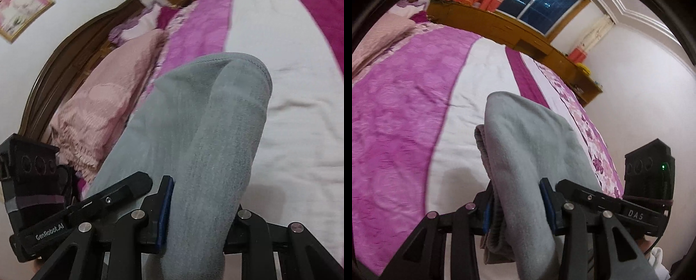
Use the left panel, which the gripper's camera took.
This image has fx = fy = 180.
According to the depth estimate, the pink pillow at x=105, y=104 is 68.5cm from the camera.
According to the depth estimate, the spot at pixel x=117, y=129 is 70.8cm from the camera.
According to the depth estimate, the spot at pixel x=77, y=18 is 114.3cm from the camera.
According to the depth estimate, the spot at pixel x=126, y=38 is 123.6cm from the camera.
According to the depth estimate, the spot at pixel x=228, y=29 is 49.0cm from the camera.
